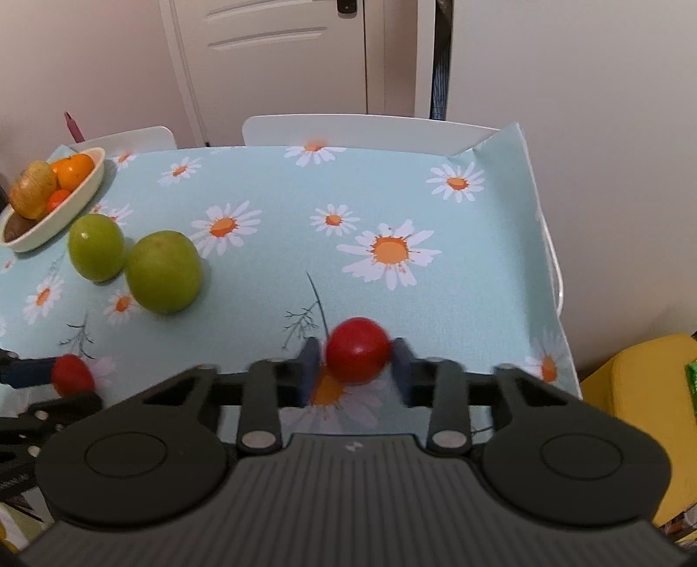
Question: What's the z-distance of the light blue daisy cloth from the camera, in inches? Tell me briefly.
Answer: 8.8 inches.

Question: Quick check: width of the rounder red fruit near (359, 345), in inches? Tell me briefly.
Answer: About 1.1 inches.

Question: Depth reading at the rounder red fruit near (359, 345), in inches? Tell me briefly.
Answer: 5.2 inches from the camera.

